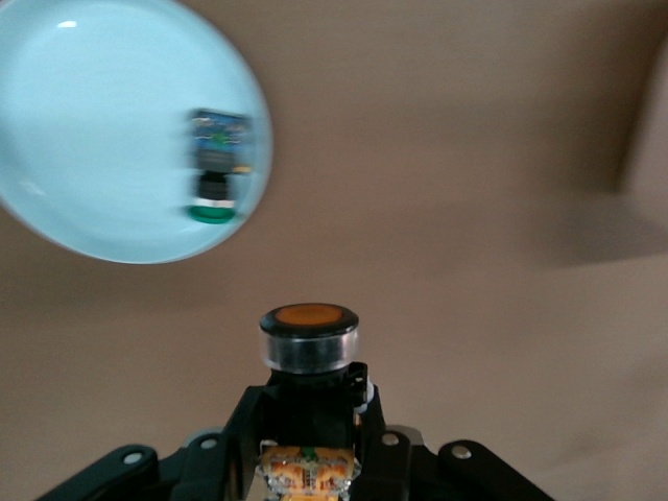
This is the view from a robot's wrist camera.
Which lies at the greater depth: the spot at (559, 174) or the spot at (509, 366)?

spot at (509, 366)

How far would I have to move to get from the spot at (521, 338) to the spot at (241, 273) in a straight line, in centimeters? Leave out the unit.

32.8

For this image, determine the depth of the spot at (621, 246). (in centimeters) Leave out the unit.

43.9

